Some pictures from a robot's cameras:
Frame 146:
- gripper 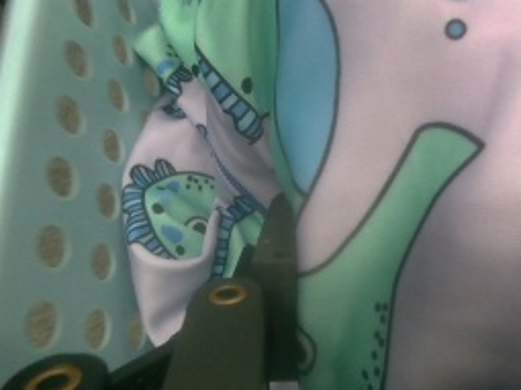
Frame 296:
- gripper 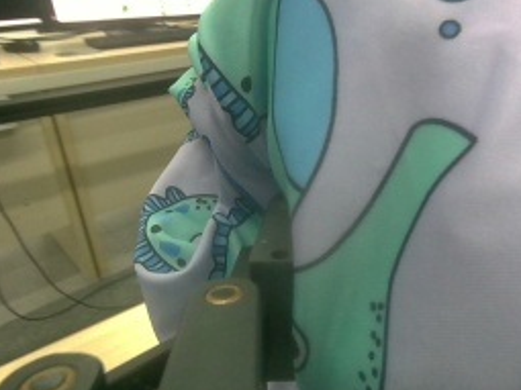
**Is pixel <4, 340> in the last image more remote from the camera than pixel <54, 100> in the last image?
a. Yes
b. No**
a.

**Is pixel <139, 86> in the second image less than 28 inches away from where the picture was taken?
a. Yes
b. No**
b.

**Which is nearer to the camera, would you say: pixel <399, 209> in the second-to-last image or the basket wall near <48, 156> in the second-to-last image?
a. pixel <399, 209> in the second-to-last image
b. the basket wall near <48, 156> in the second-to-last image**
a.

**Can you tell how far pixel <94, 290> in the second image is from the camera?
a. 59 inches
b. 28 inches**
a.

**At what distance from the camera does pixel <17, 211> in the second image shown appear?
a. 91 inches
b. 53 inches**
b.

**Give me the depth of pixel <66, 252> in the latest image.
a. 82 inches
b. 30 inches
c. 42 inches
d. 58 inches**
d.

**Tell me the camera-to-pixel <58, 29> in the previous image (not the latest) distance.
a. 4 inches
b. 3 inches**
a.

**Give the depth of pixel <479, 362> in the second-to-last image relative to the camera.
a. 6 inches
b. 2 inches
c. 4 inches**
b.

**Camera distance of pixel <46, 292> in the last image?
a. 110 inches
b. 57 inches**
b.

